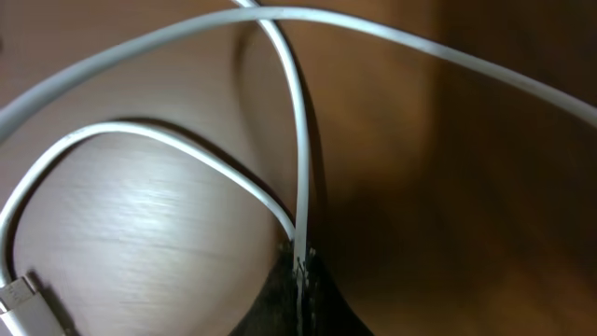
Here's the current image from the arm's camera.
Q: What's the z-distance of the point at 22,238 from the camera? Measure in inches. Format: JSON
A: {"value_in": 3.8}
Q: How far from the camera would you say the point at 296,220 is? Measure in inches. Format: JSON
A: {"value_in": 3.7}
Q: What's the camera's distance to the point at 51,65? Measure in inches. Format: JSON
A: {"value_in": 3.4}
Q: What's the distance to the point at 462,57 from the camera position? Measure in inches. Format: JSON
A: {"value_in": 3.4}
Q: I need to know if the point at 479,220 is closer than 9 in to the camera. Format: JSON
A: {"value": true}
Q: From where this photo was taken, how far away is the point at 50,179? Measure in inches. Format: JSON
A: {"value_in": 3.7}
